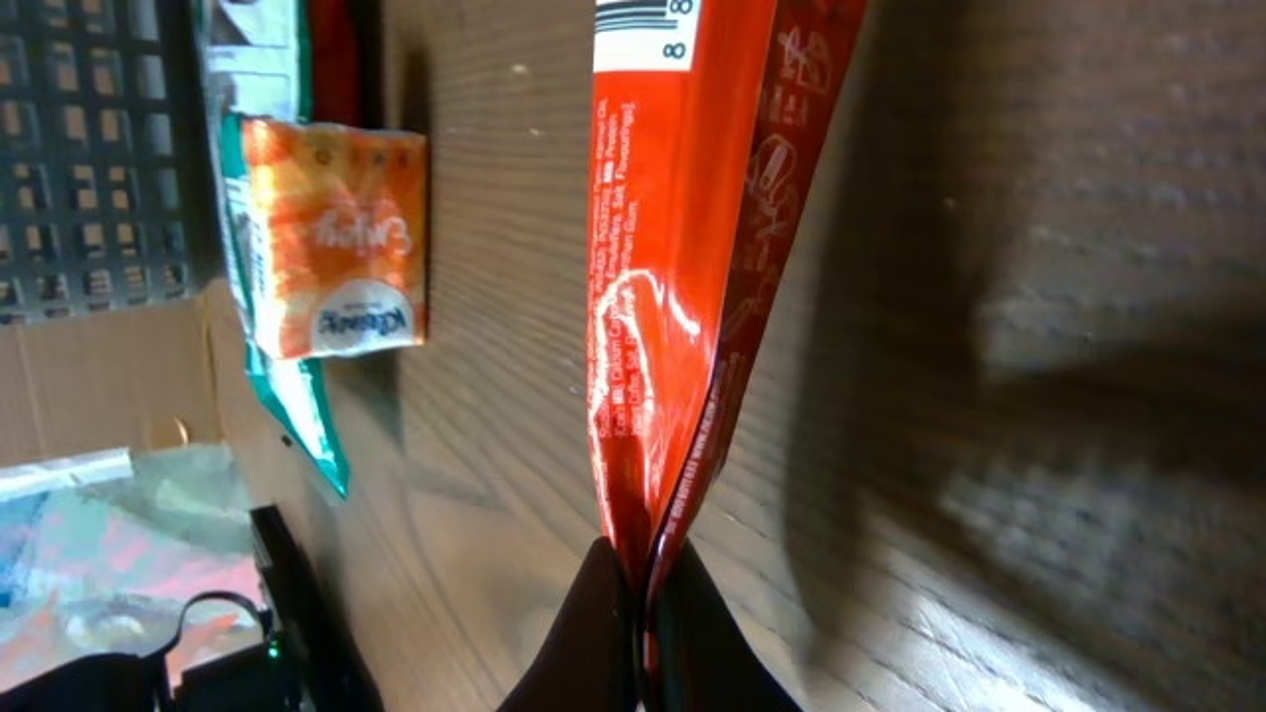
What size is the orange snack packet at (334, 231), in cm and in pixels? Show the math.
Physical size ≈ 7.3 cm
Endpoints: (334, 125), (334, 355)
Apparent size = 355 − 125 = 230 px
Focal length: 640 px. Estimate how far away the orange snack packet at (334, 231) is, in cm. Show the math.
Depth = focal length × physical size / apparent size = 640 × 7.3 / 230 = 20.3 cm
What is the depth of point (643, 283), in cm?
6.9
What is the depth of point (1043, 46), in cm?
7.4
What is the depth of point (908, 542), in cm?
9.5
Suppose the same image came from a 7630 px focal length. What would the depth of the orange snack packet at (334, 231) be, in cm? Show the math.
Depth = focal length × physical size / apparent size = 7630 × 7.3 / 230 = 242.2 cm
